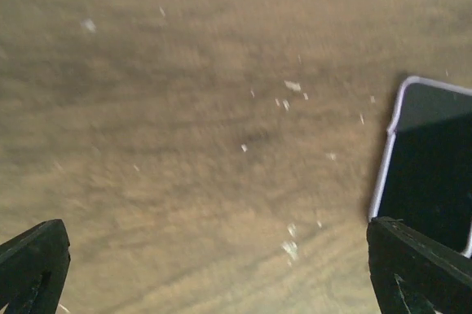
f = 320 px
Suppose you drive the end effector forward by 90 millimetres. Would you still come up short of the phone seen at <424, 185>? Yep.
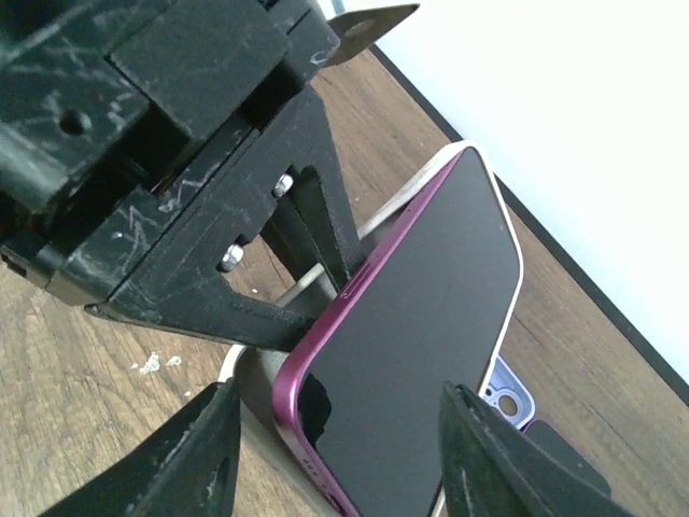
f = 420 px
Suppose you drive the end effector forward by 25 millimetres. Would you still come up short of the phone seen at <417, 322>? Yep.
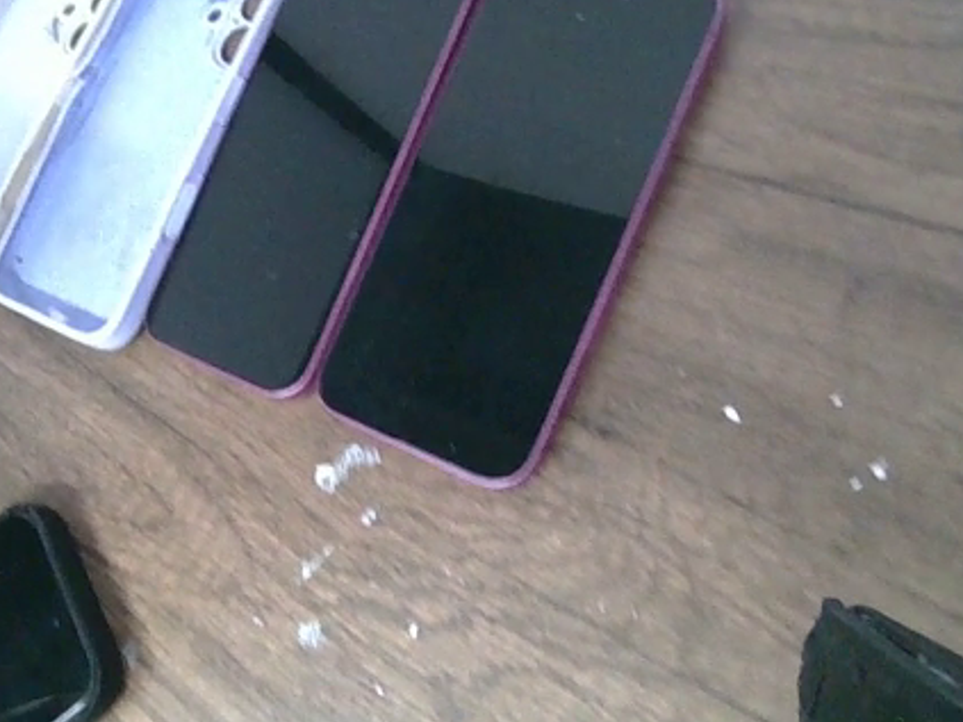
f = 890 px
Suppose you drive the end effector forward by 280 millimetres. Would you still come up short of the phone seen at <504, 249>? Nope.
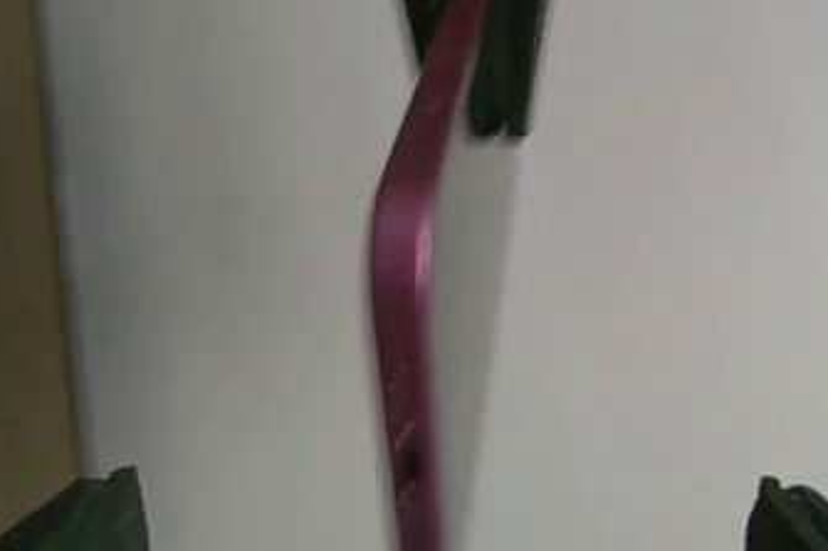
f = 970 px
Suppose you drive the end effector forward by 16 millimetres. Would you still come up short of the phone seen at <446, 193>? Yep.
